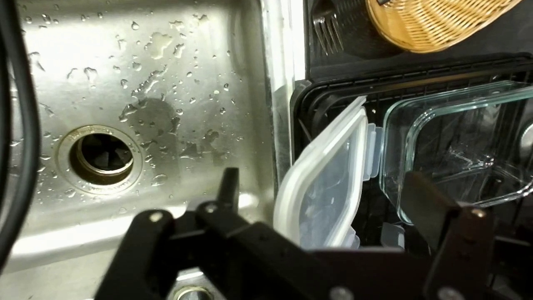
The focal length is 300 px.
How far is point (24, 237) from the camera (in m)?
0.471
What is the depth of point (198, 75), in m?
0.431
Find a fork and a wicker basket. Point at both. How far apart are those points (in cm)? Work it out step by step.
Fork: pixel (326, 38), depth: about 31.3 cm
Wicker basket: pixel (424, 25), depth: about 31.6 cm
Gap across the image: about 10.3 cm
Depth gap = 31.6 - 31.3 = 0.3 cm
Total distance = sqrt(gap across the image^2 + depth gap^2) = sqrt(10.3^2 + 0.3^2) = 10.3 cm
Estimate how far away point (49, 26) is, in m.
0.373
